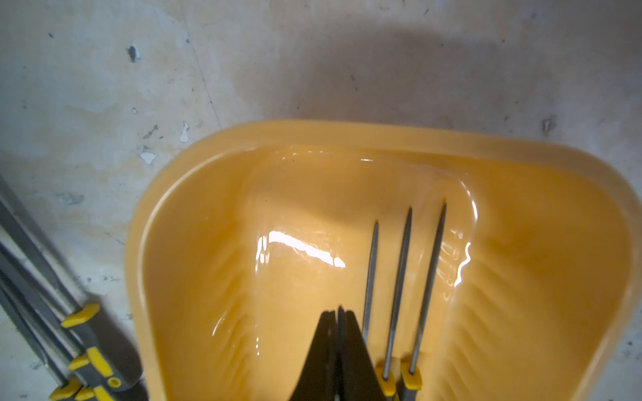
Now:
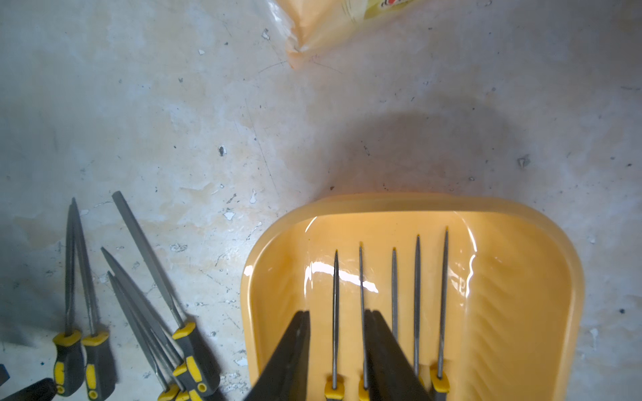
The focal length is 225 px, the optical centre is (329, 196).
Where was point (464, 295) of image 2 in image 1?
[453, 284]
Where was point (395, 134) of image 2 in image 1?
[395, 63]
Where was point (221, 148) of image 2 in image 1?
[131, 49]
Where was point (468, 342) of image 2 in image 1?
[447, 335]
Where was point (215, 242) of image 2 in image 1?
[128, 195]
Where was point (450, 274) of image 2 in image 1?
[440, 258]
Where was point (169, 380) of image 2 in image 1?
[66, 373]
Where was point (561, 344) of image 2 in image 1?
[588, 358]
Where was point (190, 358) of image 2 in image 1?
[92, 349]
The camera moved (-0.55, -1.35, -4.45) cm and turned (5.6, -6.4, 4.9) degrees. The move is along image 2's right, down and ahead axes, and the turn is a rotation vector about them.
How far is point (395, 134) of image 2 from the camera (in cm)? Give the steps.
In image 1: (395, 63)
Lens distortion: small, but non-square pixels can throw off triangulation
Depth: about 15.7 cm
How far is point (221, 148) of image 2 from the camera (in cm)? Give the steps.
In image 1: (131, 49)
Lens distortion: small, but non-square pixels can throw off triangulation
Depth: about 16.6 cm
